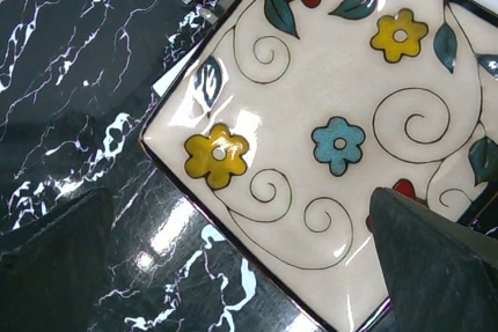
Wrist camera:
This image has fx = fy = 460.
Relative to my fingers, the flowered plate at (350, 78) is on my right.
The distance from the camera to the flowered plate at (350, 78) is 0.301 metres.
